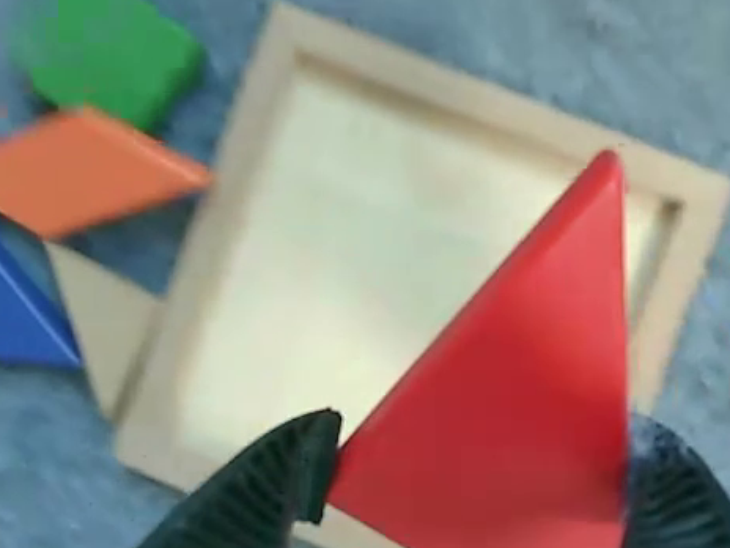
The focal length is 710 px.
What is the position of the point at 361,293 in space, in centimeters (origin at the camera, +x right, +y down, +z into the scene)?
(-0.1, 0.5, 18.4)

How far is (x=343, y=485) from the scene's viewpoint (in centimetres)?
11.4

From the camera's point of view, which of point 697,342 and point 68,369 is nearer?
point 697,342

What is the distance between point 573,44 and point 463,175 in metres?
0.04

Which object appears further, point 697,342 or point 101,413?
point 101,413

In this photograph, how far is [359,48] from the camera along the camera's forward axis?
17.8cm

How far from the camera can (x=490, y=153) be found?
7.01 inches

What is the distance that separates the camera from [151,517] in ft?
0.63

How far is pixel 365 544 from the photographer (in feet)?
0.58

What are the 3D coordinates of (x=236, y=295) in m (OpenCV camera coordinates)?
(-0.033, 0.006, 0.187)

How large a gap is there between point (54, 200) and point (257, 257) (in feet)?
0.17

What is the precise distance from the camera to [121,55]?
185 millimetres

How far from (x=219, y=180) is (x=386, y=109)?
0.05 meters

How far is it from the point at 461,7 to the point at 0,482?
6.86 inches

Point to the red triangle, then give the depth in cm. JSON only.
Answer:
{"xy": [513, 421], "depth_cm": 10.5}

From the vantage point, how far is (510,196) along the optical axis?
0.587 feet

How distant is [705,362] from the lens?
0.17m
